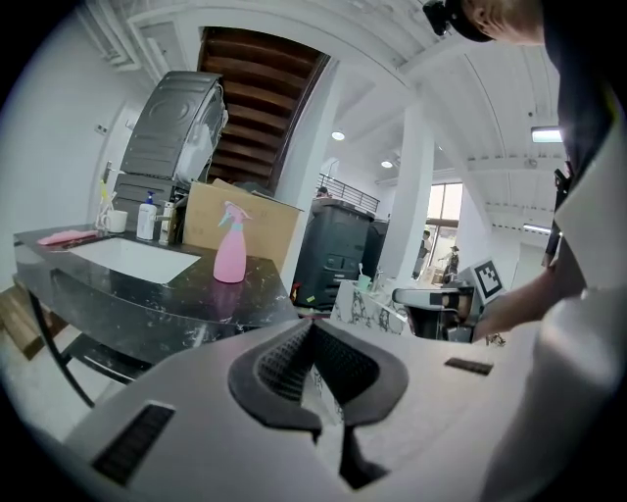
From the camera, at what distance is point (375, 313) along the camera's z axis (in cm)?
60.9

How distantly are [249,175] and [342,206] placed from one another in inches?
79.61

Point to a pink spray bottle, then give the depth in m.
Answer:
(232, 250), 0.350 m

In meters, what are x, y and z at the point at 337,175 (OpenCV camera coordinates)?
(0.981, -3.070, 5.717)

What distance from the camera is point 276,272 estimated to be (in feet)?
1.78

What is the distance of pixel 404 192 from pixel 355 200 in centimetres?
542.7

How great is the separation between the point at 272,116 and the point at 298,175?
1.25 m

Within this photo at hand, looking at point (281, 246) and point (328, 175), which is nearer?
point (281, 246)

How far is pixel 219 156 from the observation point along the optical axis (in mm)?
1896

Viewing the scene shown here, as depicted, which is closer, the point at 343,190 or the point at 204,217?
the point at 204,217

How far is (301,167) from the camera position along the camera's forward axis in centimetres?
103.5

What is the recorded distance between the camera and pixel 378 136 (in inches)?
173.68

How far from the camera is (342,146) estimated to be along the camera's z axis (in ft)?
17.89

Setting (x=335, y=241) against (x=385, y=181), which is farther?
(x=385, y=181)

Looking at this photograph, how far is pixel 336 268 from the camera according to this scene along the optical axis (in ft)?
3.97

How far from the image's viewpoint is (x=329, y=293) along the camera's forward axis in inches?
48.51

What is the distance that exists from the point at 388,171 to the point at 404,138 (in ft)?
21.15

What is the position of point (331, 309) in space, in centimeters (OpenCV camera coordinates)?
(15.7, 52.7, 124.8)
